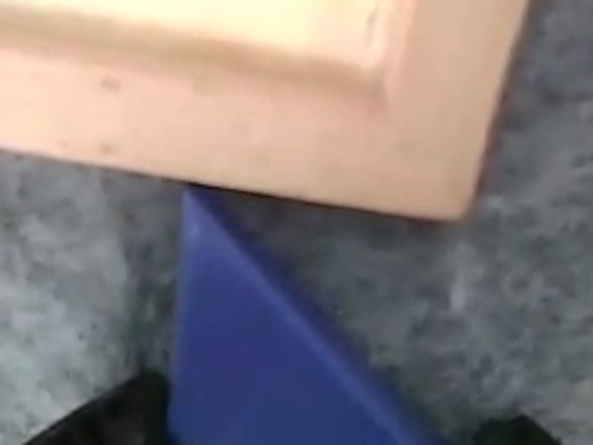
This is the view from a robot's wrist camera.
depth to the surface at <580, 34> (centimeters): 10.8
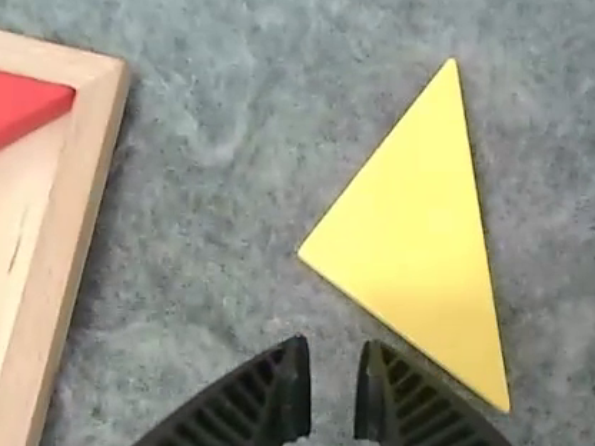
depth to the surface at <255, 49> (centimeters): 18.4
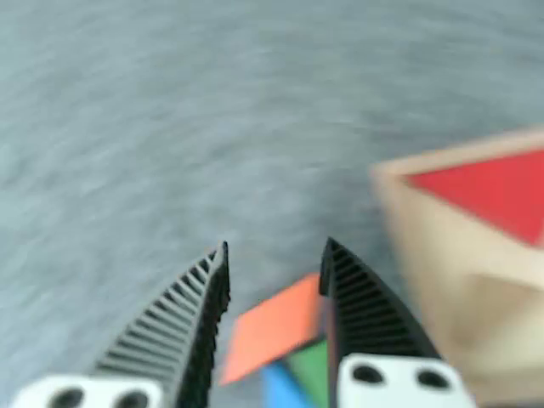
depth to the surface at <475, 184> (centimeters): 18.8
